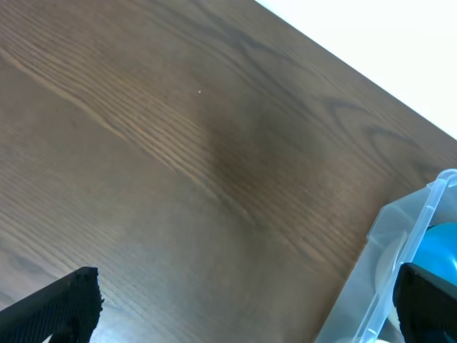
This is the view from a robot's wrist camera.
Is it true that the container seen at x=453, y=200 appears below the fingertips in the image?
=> no
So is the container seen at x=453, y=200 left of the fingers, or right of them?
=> right
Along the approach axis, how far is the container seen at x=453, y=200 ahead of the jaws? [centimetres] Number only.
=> 27.8
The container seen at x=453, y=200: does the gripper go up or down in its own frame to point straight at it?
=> down
